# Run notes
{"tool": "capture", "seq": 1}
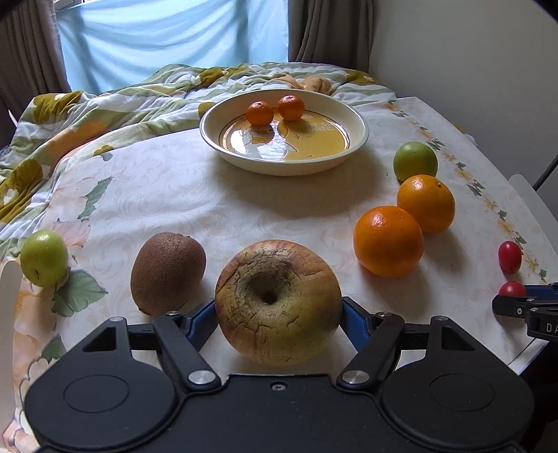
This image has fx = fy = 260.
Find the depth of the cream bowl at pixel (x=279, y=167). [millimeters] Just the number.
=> 232
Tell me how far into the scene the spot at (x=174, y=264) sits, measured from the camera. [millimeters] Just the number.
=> 159
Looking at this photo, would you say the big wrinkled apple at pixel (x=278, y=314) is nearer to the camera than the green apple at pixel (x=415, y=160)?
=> yes
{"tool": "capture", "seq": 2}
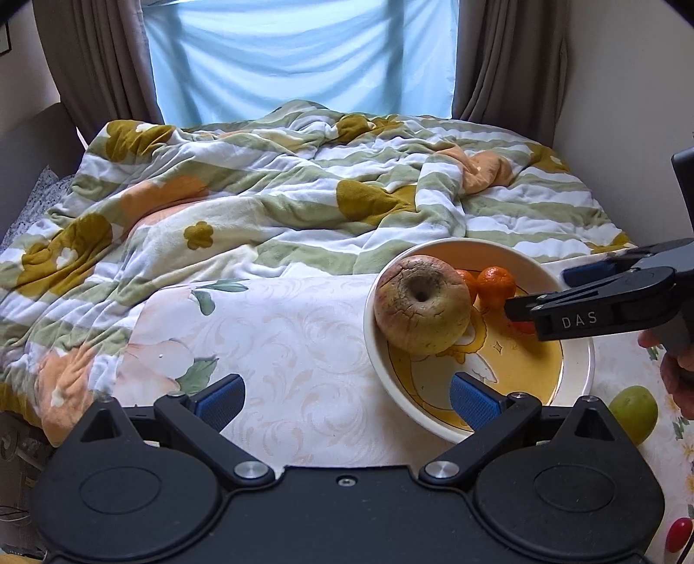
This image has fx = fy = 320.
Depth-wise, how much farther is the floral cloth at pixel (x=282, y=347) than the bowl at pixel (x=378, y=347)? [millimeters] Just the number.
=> 41
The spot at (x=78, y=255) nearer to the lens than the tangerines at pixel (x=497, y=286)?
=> no
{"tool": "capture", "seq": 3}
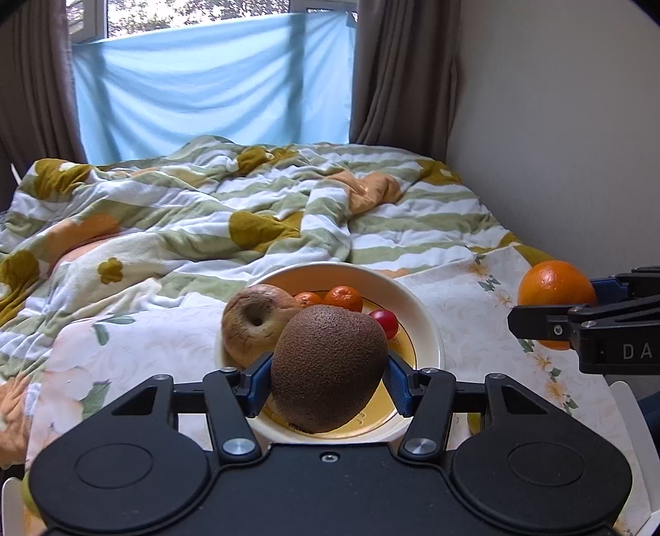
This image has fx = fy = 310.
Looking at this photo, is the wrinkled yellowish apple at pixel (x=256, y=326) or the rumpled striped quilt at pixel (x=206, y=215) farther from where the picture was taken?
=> rumpled striped quilt
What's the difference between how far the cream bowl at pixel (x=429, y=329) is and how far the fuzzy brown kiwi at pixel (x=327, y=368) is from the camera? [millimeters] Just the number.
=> 160
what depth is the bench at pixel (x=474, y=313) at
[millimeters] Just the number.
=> 332
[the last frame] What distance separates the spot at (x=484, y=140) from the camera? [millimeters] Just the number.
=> 977
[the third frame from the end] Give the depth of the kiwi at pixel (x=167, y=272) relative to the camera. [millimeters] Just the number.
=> 157
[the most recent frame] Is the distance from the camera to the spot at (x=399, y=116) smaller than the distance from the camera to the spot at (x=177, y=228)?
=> no
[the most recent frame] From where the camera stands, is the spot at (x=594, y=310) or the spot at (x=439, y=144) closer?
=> spot at (x=594, y=310)
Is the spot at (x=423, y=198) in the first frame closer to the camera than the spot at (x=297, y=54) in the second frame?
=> yes
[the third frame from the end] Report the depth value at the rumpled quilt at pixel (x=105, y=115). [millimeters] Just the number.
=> 642
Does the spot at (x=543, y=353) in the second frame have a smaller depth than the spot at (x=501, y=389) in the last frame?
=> no
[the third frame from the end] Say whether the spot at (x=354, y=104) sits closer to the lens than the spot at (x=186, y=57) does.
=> yes
